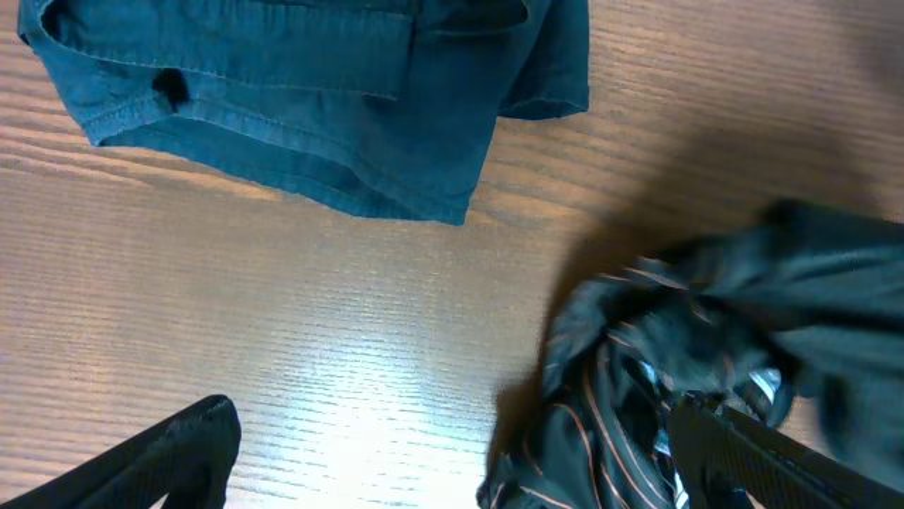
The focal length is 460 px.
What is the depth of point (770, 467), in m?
0.068
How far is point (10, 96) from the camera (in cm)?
26.4
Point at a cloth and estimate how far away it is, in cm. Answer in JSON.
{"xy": [334, 98], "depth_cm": 24.5}
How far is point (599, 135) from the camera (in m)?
0.295
